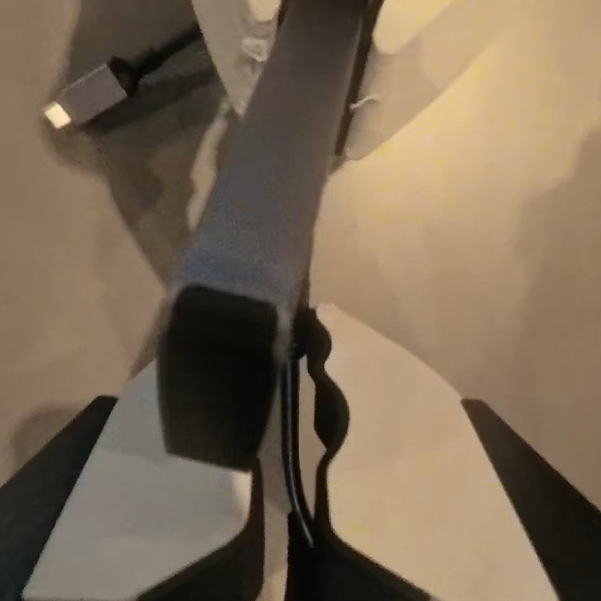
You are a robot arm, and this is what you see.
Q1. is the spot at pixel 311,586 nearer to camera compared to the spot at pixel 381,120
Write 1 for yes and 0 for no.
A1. 0

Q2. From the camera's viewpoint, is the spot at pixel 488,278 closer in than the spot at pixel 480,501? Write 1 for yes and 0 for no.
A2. 0

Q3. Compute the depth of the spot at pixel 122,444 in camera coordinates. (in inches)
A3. 3.3 inches.

